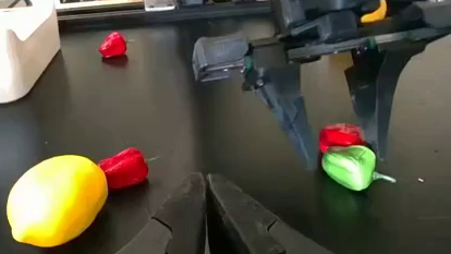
Query: The yellow lemon at (58, 194) width?
Result: About 6.0 cm, judging by the image.
Query: What's the depth of the small red pepper at (125, 169) in this frame?
Result: That's 25.4 cm.
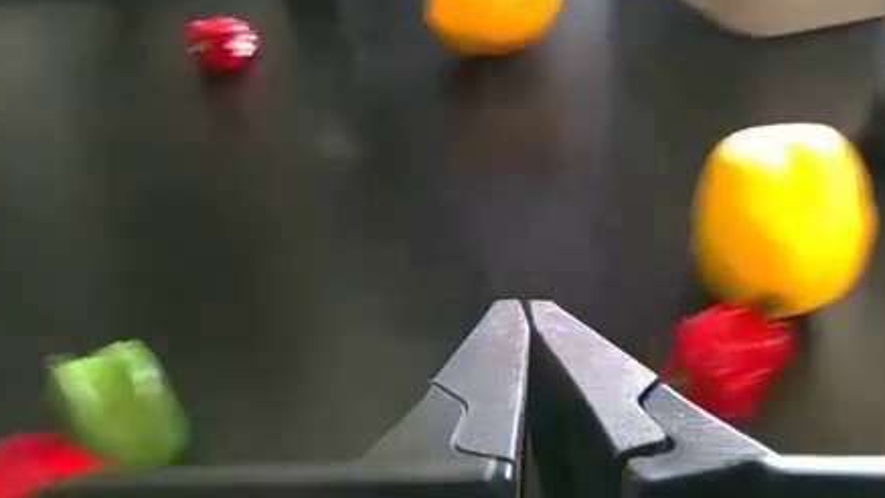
Query: The small red pepper at (223, 35) width?
Result: About 3.5 cm, judging by the image.
Query: What's the depth of the yellow lemon at (786, 213) in this frame?
Result: That's 19.0 cm.
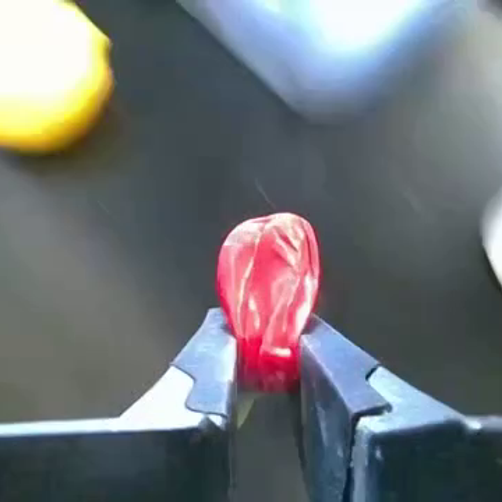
Query: The red pepper at (268, 260) width?
Result: About 2.0 cm, judging by the image.
Query: What's the depth of the lemon at (20, 70) in this frame?
Result: That's 18.1 cm.
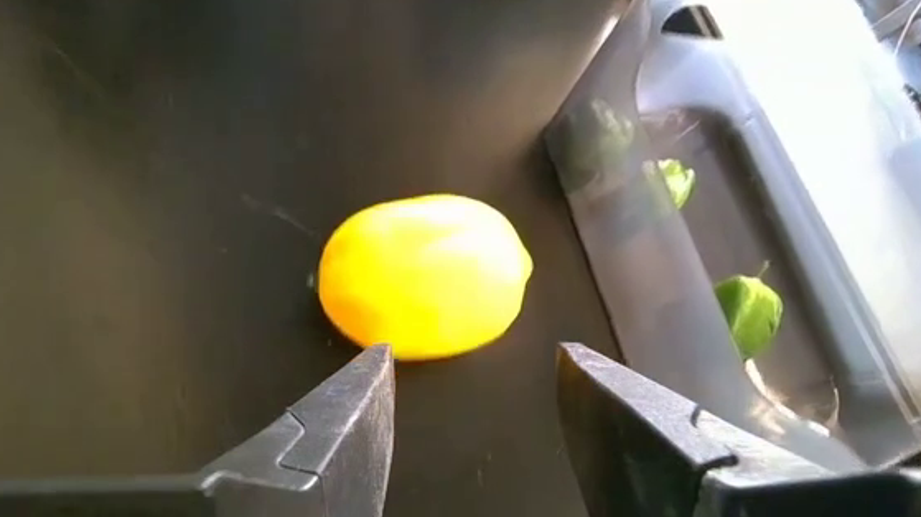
Query: The lemon at (427, 259) width?
Result: About 6.8 cm, judging by the image.
Query: What's the depth of the lemon at (427, 259) in this frame?
Result: That's 15.9 cm.
